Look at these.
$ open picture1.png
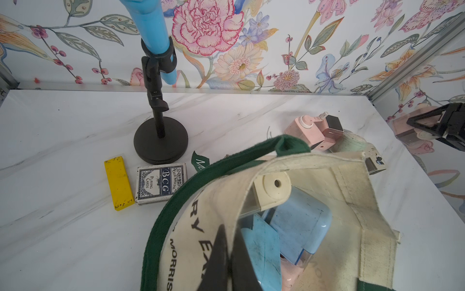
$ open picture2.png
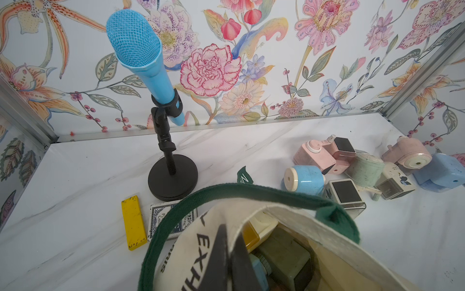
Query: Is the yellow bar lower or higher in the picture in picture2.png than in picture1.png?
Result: Lower.
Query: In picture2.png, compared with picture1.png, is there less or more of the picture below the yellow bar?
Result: Less.
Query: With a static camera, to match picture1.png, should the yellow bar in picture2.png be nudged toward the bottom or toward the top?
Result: Toward the top.
